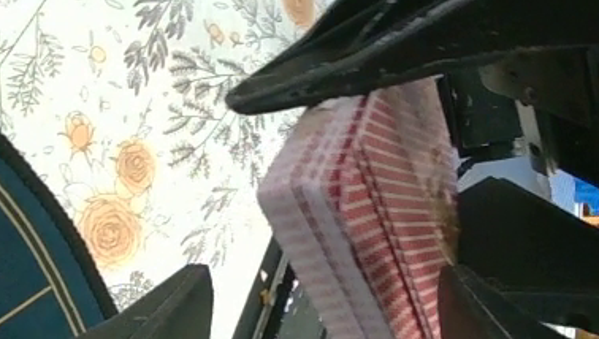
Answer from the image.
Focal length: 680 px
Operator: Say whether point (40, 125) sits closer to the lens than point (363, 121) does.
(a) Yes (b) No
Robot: b
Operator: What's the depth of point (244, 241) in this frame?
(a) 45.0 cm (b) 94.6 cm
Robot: a
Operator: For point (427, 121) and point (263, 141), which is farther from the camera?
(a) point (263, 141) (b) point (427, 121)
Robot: a
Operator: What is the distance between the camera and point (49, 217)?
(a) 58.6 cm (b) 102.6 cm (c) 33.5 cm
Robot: c
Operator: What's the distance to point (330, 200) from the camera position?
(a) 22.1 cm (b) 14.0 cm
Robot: b
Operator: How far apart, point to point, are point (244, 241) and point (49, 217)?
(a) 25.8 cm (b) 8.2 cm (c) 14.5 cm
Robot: c
